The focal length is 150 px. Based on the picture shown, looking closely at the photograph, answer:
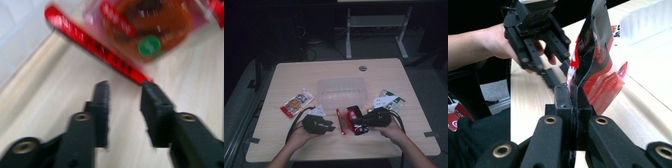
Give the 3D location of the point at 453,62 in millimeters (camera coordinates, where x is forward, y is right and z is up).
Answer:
(329, -241, 48)

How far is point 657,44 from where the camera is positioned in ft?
0.932

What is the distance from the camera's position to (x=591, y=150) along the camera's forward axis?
7.1 centimetres

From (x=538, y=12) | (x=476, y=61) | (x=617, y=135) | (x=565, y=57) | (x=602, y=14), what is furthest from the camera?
(x=476, y=61)

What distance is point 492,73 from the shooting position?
1227 mm

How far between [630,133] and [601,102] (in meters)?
0.095

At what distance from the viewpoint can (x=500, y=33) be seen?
25.5 cm

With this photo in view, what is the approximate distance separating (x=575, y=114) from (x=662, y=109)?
18.7 centimetres

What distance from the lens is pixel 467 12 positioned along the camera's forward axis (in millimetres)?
790

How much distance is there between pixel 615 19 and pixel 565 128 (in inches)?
18.07

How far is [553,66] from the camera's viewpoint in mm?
363

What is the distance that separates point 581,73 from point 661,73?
216 mm

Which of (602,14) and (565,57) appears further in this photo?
(565,57)

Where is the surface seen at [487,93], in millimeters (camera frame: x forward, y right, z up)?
(1417, -693, -90)

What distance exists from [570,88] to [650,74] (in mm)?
214

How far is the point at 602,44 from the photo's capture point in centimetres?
8.9

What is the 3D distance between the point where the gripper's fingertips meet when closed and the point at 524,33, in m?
0.125

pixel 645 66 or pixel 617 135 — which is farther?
pixel 645 66

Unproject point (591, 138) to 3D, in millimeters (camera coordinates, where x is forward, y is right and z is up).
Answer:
(68, 14, -24)

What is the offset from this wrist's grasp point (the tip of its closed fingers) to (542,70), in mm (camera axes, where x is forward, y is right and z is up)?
(100, -28, 26)

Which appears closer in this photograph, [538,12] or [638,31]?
[538,12]

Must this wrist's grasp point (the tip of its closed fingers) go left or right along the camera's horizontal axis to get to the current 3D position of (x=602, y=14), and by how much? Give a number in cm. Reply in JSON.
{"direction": "right", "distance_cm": 2.0}

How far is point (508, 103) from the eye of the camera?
50.50 inches

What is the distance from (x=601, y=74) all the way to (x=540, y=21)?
0.148m

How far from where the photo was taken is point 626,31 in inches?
10.14

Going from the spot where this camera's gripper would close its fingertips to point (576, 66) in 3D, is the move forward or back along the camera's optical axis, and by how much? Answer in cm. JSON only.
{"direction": "back", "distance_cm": 1.9}

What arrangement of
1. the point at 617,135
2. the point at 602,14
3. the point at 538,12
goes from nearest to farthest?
the point at 617,135, the point at 602,14, the point at 538,12
